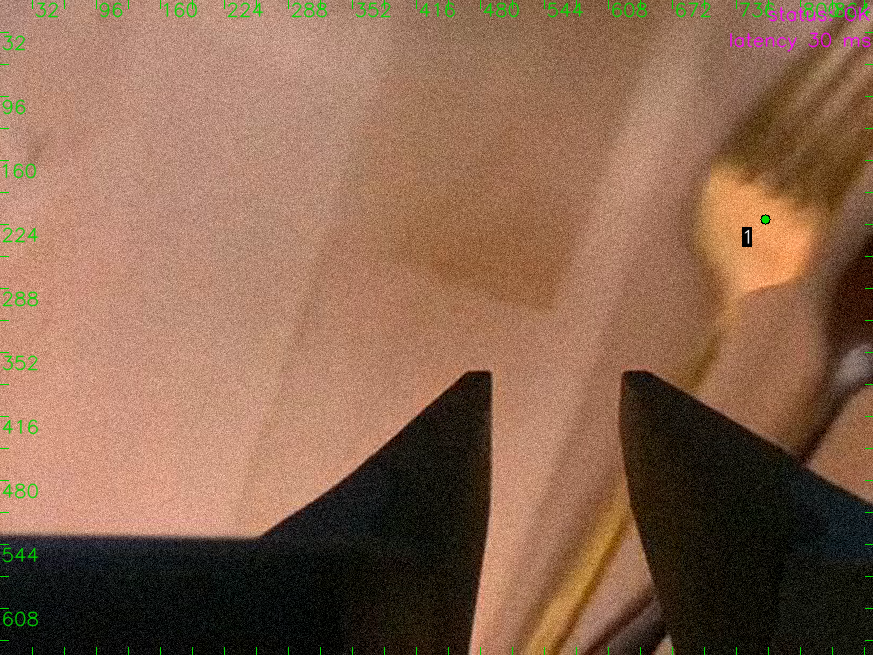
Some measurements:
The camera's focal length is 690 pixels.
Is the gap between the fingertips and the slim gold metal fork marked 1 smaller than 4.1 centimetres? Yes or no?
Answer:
no
